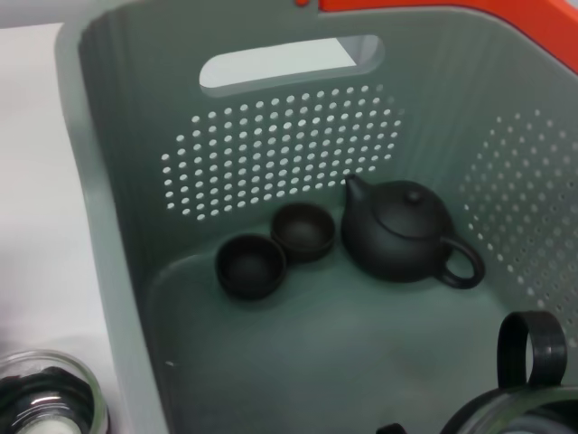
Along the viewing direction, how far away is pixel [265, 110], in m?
I'd estimate 0.330 meters.

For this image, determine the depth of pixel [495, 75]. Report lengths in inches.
Its depth is about 13.4 inches.

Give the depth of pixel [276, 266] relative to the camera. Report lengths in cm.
Approximately 37.8 centimeters.

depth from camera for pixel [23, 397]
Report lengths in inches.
Approximately 11.7 inches.

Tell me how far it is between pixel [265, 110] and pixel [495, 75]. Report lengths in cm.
Just about 14.4 centimeters.

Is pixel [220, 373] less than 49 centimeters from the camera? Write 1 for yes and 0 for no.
1

